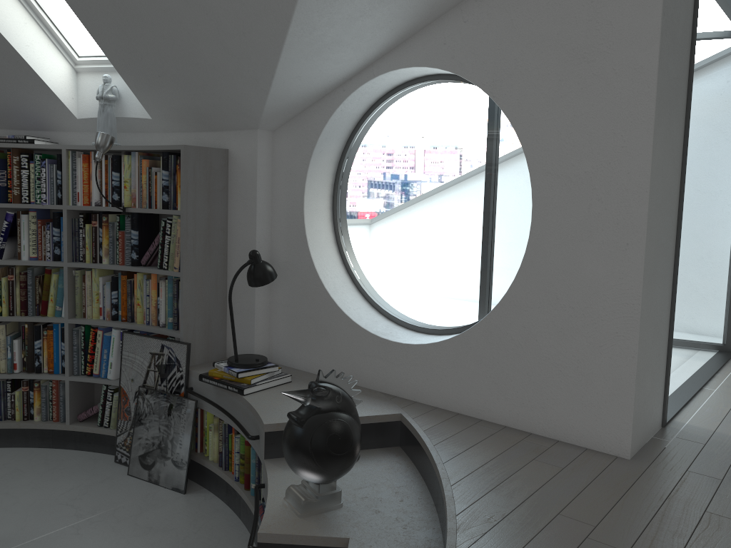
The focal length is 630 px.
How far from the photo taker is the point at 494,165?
807 inches

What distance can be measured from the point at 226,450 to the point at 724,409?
277 cm

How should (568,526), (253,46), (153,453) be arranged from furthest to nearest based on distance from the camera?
(153,453) → (253,46) → (568,526)

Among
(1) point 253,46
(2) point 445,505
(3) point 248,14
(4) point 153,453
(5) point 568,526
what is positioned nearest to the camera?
(5) point 568,526

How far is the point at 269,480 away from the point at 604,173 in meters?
1.98

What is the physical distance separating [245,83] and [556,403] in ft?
7.50

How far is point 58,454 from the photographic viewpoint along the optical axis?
4.23m

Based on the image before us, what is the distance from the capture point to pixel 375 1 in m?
2.87

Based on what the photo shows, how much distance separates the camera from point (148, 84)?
384cm

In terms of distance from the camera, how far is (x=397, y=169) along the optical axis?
34.0 meters

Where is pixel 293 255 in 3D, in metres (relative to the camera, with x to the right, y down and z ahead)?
(-0.44, 0.00, 3.92)

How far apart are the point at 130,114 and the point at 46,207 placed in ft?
2.70

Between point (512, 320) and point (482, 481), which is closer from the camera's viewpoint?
point (482, 481)

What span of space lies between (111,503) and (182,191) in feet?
6.03

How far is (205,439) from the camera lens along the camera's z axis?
384cm

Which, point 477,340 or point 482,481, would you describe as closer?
point 482,481

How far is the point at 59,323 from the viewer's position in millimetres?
4312

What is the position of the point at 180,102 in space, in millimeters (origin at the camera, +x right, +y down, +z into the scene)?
(-1146, -945, 3916)

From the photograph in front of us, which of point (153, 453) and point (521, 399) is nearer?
point (521, 399)

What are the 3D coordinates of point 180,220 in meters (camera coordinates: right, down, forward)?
(-1.13, -0.21, 3.85)

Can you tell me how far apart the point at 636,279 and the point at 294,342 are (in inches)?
82.4

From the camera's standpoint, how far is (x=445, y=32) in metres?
3.16

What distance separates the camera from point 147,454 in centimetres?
389
